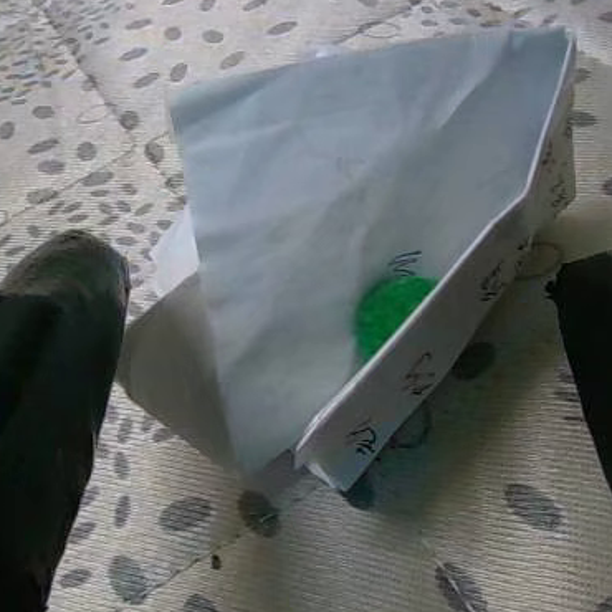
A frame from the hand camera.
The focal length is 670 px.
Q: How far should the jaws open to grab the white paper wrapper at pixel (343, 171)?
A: ~0.051m.
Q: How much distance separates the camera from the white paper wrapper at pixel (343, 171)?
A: ~0.102m.
